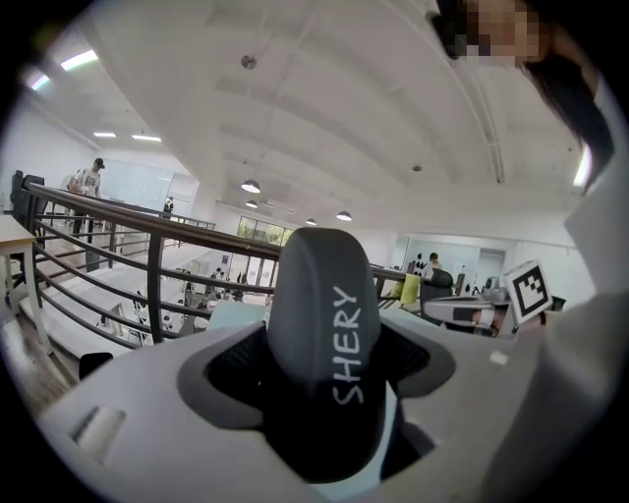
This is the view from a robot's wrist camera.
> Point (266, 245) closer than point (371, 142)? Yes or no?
yes
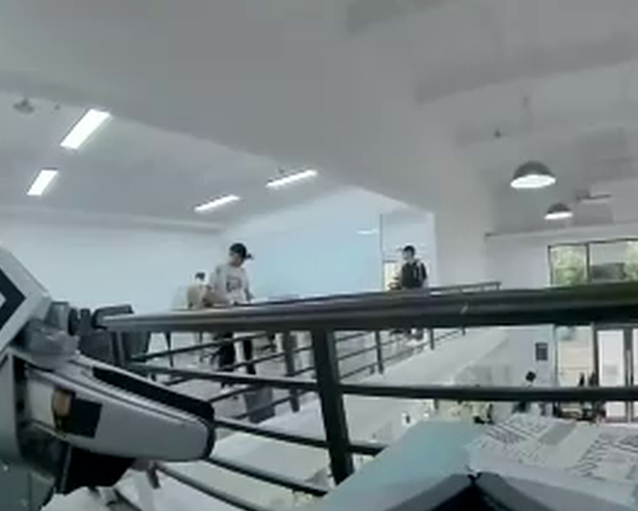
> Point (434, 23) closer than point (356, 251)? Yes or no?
yes
